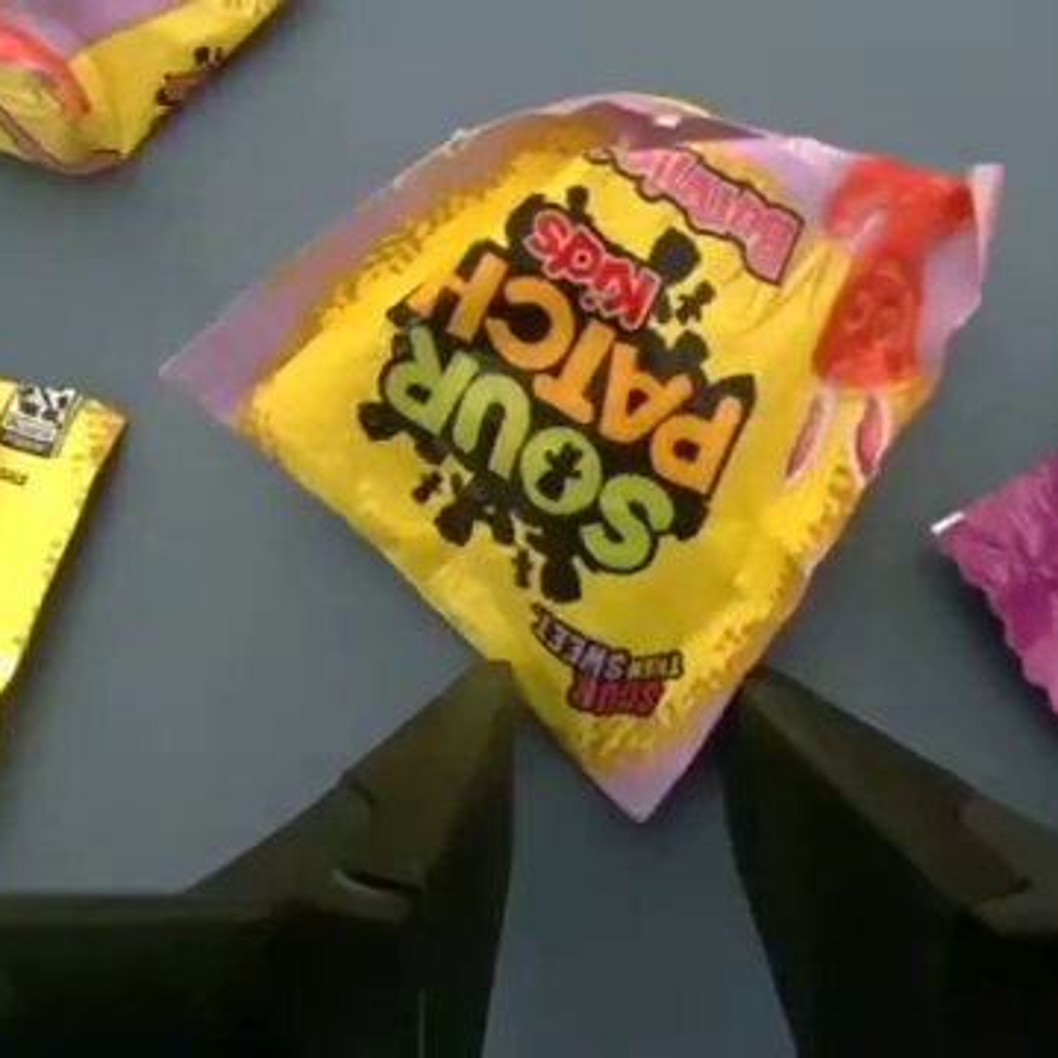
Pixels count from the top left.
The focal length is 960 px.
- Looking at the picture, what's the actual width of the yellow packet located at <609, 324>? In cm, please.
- around 6.2 centimetres
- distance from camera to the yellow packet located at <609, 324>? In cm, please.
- around 9.4 centimetres
